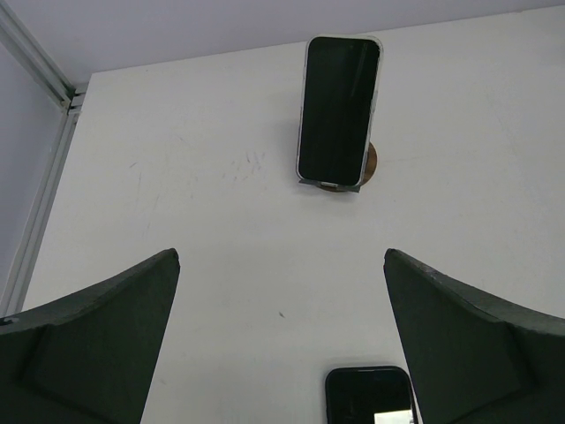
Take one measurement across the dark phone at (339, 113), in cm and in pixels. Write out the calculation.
Physical size ≈ 7.4 cm
Edge pixels: (301, 112), (373, 115)
Apparent size = √((373 − 301)² + (115 − 112)²) = 72 px
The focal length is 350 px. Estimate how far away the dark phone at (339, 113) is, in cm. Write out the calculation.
Distance = focal length × physical size ÷ apparent size = 350 × 7.4 ÷ 72 = 36.0 cm
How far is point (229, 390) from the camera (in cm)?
32.3
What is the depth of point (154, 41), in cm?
54.0
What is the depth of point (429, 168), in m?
0.415
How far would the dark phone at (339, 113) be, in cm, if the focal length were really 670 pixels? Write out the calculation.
Distance = focal length × physical size ÷ apparent size = 670 × 7.4 ÷ 72 = 68.9 cm
